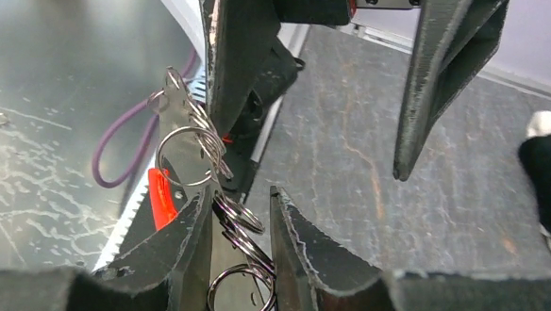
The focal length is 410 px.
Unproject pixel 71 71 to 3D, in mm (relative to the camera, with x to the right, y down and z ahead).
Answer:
(-286, -118, 548)

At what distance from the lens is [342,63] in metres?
0.634

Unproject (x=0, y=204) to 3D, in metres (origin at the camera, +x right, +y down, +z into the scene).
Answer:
(-0.321, 0.057, 0.452)

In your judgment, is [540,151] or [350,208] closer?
[350,208]

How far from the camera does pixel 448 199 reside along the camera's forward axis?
0.554 metres

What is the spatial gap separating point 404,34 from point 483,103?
0.175m

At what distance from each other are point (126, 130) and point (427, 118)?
1.480ft

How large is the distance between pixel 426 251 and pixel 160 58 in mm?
442

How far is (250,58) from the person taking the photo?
19.1cm

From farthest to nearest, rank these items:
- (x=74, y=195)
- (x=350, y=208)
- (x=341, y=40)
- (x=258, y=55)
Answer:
(x=341, y=40)
(x=350, y=208)
(x=74, y=195)
(x=258, y=55)

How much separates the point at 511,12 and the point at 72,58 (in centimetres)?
66.5

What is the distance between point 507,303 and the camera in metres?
0.034

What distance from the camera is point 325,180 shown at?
53.8 centimetres

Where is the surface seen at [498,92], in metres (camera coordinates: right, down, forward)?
(0.345, -0.098, 0.653)

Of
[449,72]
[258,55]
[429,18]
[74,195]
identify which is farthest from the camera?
[74,195]

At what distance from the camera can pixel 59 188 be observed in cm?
47.3

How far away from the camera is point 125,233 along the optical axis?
0.462 m

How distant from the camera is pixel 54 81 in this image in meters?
0.536

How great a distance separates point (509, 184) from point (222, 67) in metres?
0.537

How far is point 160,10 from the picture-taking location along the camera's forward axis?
622 mm

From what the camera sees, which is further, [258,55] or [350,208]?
[350,208]

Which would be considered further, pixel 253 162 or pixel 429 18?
pixel 253 162

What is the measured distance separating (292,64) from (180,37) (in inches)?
9.36
